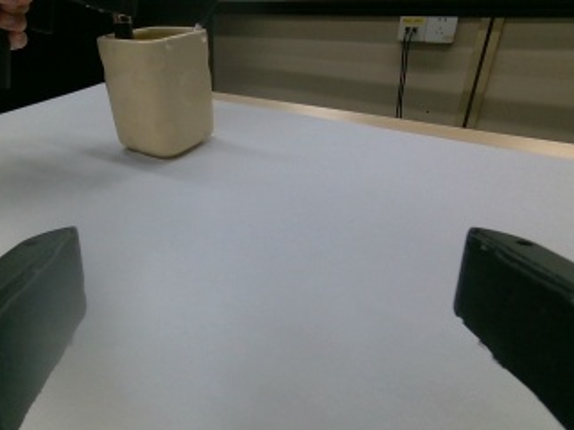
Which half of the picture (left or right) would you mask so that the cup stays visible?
right

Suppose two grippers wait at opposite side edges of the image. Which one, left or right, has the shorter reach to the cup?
left

